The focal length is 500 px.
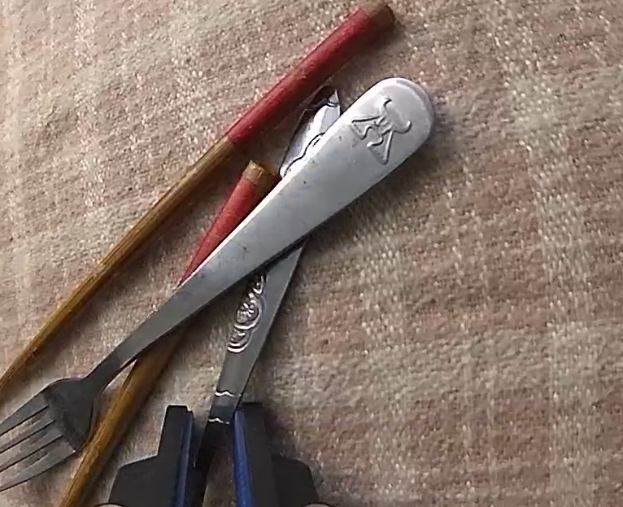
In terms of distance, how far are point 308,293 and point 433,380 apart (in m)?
0.033

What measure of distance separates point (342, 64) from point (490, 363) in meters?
0.070

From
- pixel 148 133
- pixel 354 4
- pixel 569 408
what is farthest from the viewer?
pixel 148 133

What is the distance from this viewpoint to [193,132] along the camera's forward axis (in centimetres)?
12.4

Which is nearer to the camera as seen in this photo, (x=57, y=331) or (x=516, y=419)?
(x=516, y=419)

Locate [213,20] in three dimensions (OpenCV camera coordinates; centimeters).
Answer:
(-2.4, -6.2, 12.2)

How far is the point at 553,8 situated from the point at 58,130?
0.145 meters

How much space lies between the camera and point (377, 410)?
10.3 centimetres

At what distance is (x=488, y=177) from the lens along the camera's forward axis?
0.096 m

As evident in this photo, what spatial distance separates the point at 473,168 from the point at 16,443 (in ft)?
0.552

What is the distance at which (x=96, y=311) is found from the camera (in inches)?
5.34

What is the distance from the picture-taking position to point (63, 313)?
136 millimetres

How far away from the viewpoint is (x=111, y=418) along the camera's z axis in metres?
0.125

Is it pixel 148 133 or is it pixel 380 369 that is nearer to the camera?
pixel 380 369

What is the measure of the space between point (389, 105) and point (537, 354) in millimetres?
56

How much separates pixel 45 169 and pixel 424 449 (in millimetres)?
137

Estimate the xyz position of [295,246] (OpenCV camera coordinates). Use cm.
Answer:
(-0.3, -0.1, 11.0)

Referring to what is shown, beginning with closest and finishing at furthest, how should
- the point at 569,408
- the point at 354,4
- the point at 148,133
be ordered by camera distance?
the point at 569,408 < the point at 354,4 < the point at 148,133

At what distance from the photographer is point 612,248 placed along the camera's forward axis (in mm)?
85

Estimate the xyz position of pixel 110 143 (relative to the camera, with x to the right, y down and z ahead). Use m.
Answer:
(-0.057, -0.033, 0.135)

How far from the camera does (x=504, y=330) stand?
0.307ft

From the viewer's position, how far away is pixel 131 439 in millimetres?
129
